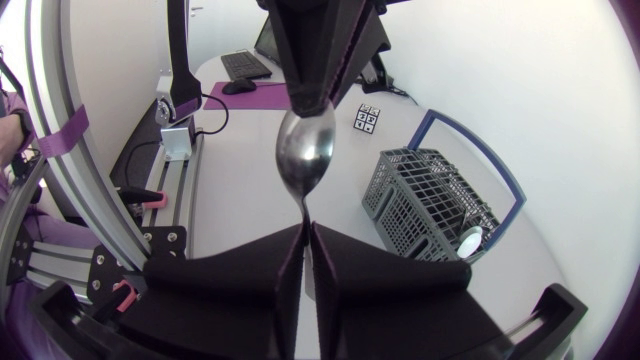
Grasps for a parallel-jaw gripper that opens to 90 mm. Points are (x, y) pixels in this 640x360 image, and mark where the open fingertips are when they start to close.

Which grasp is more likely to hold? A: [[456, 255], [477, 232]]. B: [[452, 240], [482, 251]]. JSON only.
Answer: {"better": "B", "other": "blocked"}

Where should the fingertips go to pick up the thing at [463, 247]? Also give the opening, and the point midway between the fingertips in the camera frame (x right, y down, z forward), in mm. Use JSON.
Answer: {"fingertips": [[453, 229], [480, 257]], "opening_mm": 54, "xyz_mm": [194, 93, 222]}

